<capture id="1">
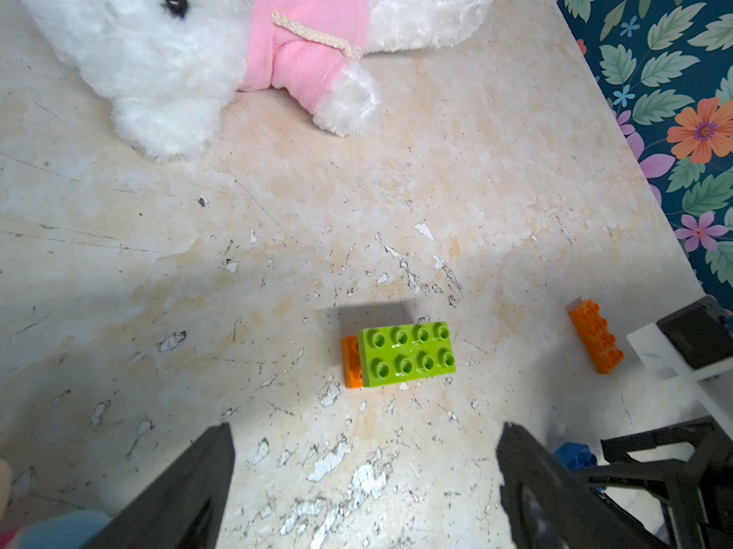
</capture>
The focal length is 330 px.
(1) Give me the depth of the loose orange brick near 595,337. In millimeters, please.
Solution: 336
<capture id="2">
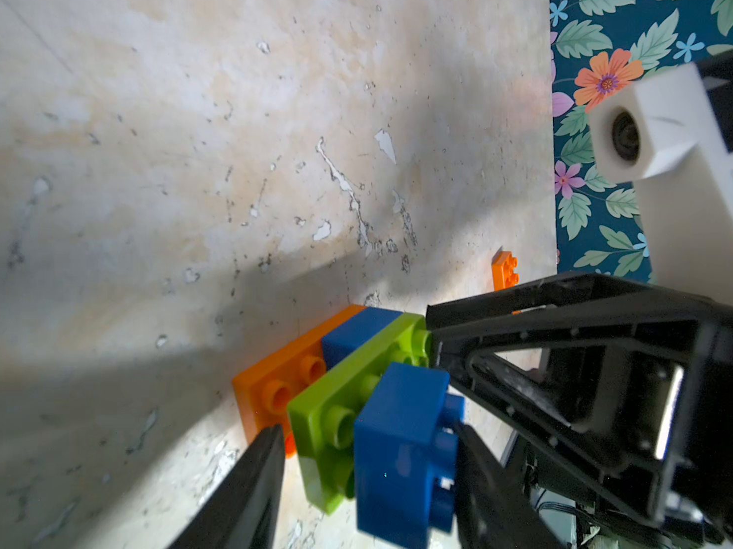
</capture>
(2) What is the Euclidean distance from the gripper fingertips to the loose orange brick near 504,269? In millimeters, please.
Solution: 252
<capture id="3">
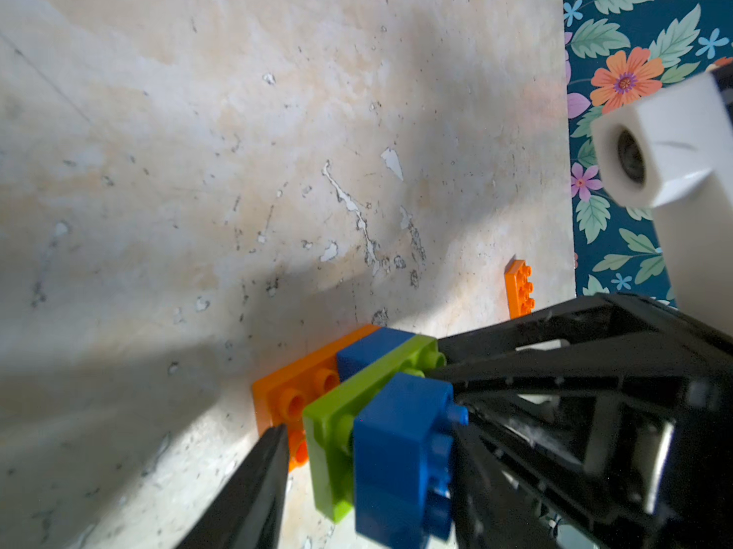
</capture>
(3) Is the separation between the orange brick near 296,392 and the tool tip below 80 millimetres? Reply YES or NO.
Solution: YES.
